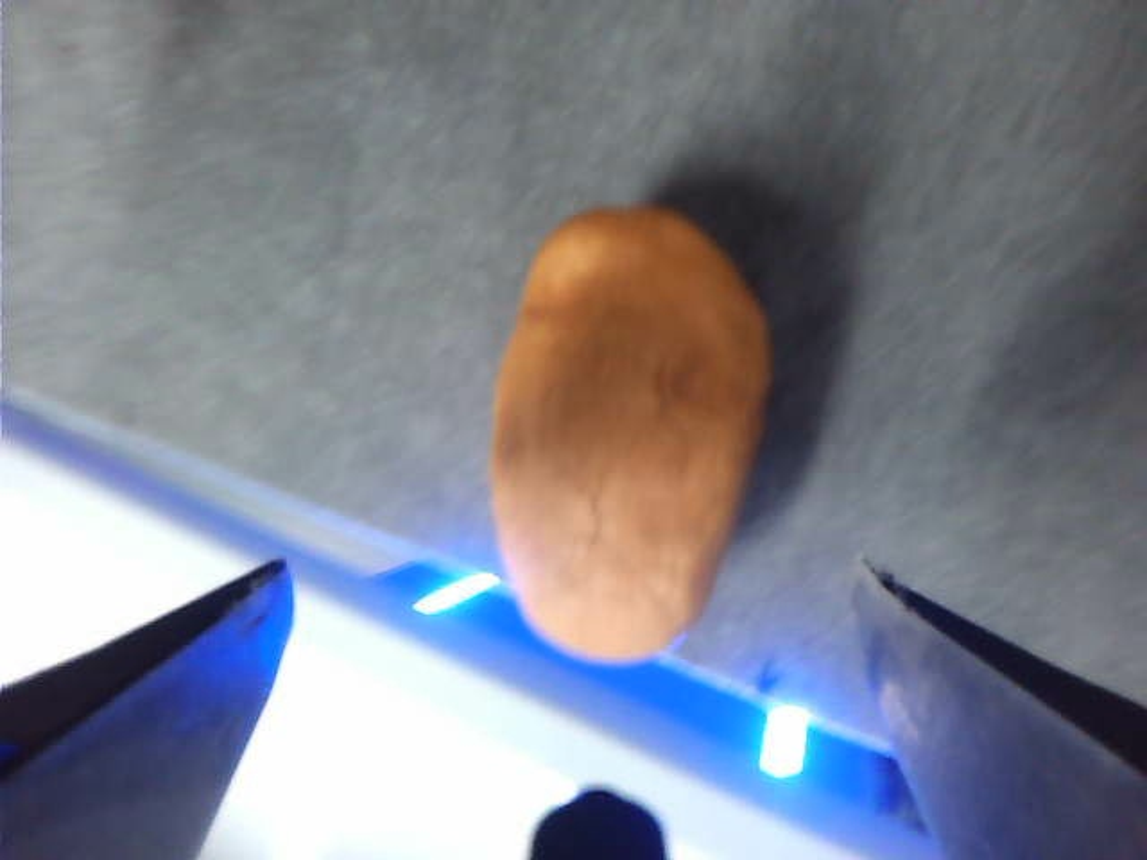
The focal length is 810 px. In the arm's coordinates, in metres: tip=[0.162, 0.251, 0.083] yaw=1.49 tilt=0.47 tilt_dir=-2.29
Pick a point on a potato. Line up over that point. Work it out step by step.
Potato: at (631, 432)
Going straight down, the gripper lands at: (636, 548)
Gap right in the image ≈ -0.001 m
Gap up in the image ≈ 0.023 m
Image right, in the arm's axes = (cos(yaw), sin(yaw)) = (cos(1.49), sin(1.49)) = (0.081, 0.997)
Image up, in the arm's axes = (-sin(yaw), cos(yaw)) = (-0.997, 0.081)
Move = gap right * image right + gap up * image up = -0.001 * (0.081, 0.997) + 0.023 * (-0.997, 0.081) = (-0.023, 0.001) m
Target = tip + move = (0.162, 0.251) + (-0.023, 0.001) = (0.139, 0.252) m
Length of the move = sqrt((-0.023)^2 + 0.001^2) = 0.023 m
Lined up before the move (within 0.02 m)? 0.023 >= 0.02, so no
